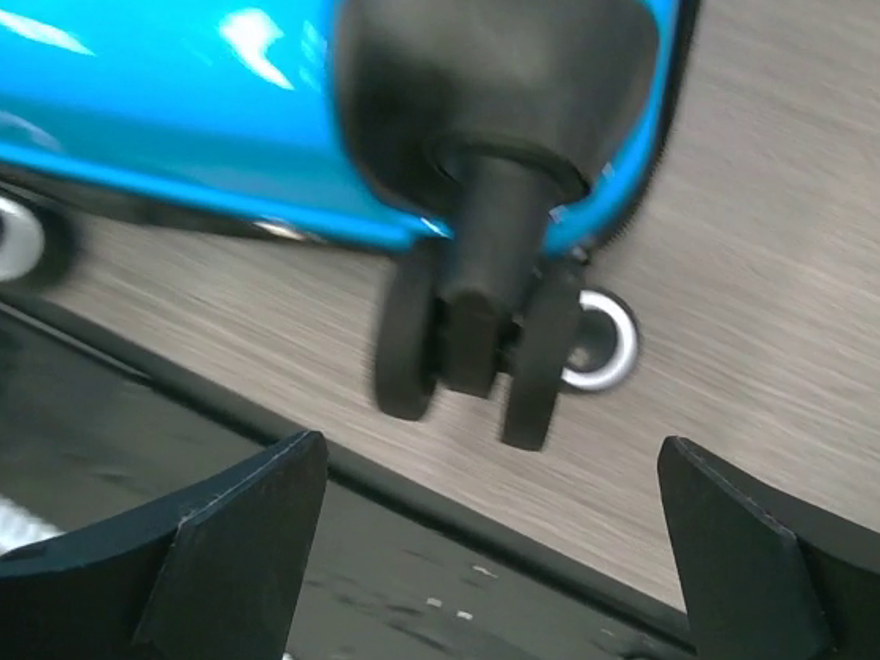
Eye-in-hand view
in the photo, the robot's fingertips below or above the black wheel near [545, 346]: below
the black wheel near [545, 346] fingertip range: 3 cm
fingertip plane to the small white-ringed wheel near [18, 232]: 20 cm
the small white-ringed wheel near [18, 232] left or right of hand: left
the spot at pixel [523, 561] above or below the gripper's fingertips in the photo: below
